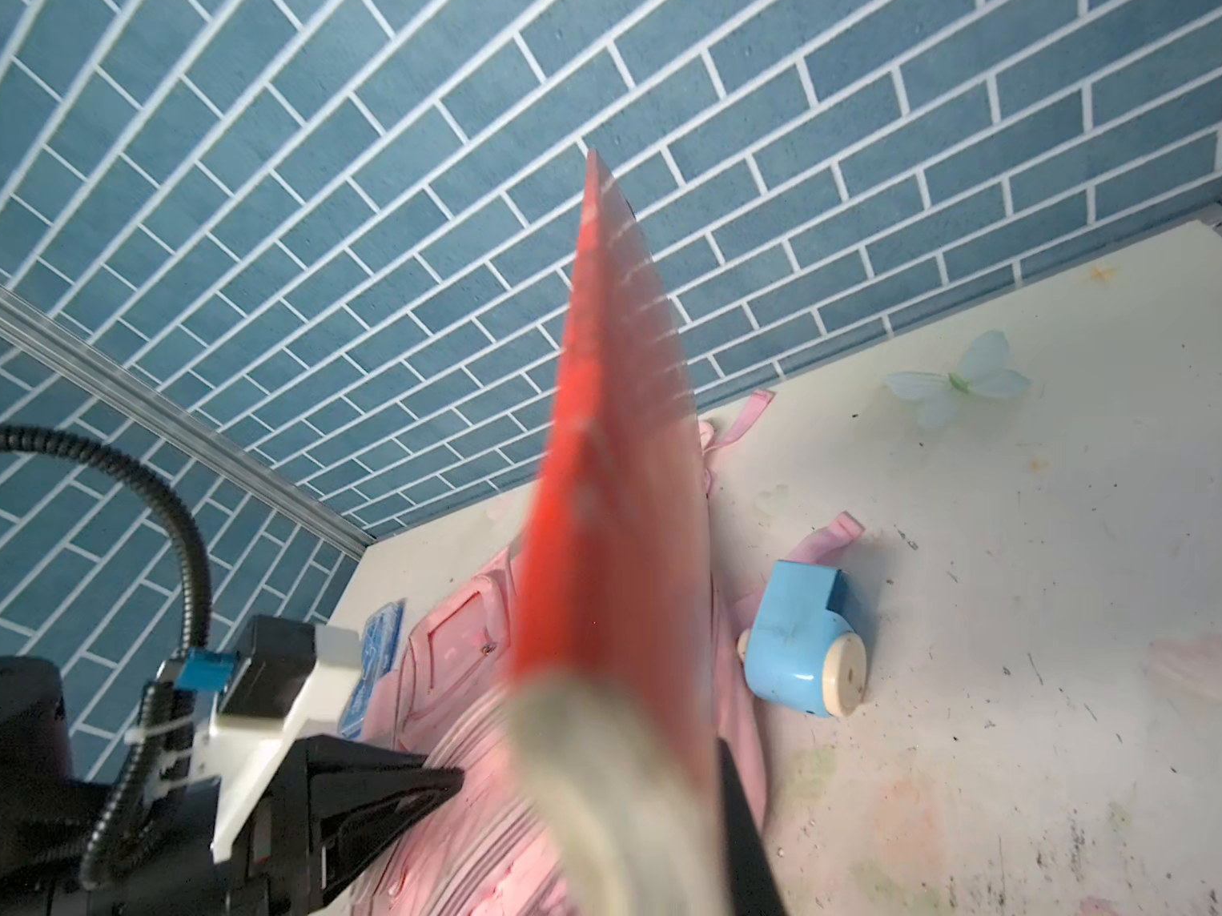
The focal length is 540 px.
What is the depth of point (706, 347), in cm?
62.4
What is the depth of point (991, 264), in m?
0.53
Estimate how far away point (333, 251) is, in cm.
57.6
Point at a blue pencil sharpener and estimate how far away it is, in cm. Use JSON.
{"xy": [803, 652], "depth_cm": 32.8}
